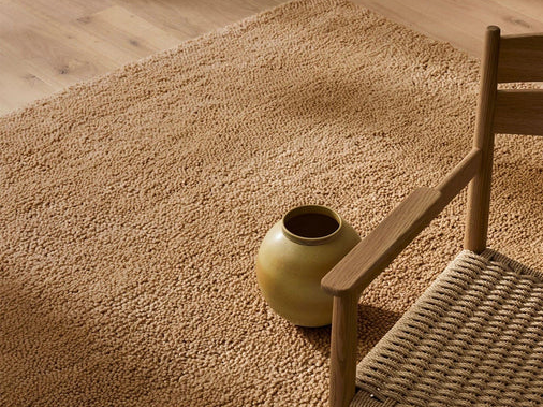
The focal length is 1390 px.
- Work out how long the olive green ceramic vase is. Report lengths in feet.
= 0.8
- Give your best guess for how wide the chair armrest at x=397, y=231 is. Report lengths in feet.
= 0.2
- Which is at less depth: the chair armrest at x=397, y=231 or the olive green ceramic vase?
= chair armrest
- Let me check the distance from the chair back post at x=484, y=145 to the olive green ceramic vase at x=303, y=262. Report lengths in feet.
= 2.0
